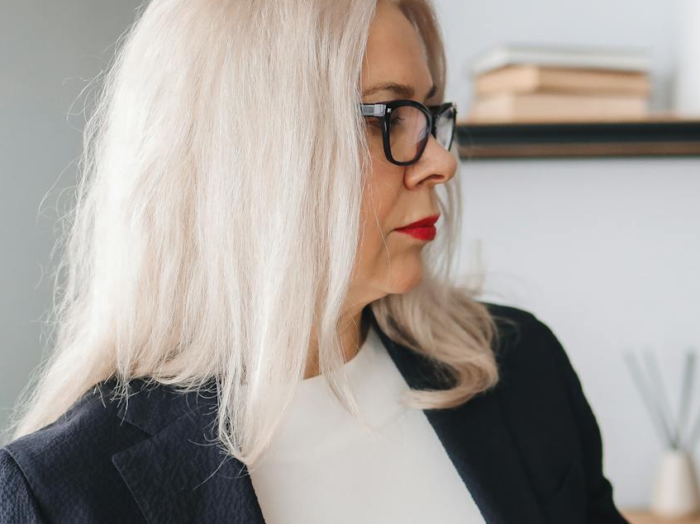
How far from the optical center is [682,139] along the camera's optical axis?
54.7 inches

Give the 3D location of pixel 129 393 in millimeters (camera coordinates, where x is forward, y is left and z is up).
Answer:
(866, 188, -114)

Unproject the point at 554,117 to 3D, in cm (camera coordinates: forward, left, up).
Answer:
(140, -29, 21)

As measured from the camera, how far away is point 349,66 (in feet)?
2.84

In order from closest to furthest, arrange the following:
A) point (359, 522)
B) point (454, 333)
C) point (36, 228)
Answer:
point (359, 522), point (454, 333), point (36, 228)

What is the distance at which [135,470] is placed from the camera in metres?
0.80

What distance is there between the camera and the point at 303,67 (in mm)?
859

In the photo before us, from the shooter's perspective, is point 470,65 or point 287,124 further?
point 470,65

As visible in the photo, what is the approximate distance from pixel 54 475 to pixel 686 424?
3.82 feet

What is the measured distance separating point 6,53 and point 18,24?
0.04m

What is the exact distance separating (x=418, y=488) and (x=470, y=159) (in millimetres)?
891

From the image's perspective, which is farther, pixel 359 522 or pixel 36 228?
pixel 36 228

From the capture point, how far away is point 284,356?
2.77 ft

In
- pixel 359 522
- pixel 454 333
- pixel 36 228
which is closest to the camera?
pixel 359 522

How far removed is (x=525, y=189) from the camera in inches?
66.1

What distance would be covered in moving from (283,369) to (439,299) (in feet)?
0.79

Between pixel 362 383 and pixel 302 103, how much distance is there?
265 millimetres

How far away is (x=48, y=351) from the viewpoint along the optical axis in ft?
4.63

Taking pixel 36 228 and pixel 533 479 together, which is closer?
pixel 533 479

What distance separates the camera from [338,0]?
0.88 metres

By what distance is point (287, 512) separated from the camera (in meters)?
0.82

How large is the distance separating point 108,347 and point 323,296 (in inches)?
7.7

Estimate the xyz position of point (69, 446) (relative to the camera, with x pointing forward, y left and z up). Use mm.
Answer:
(803, 221, -148)
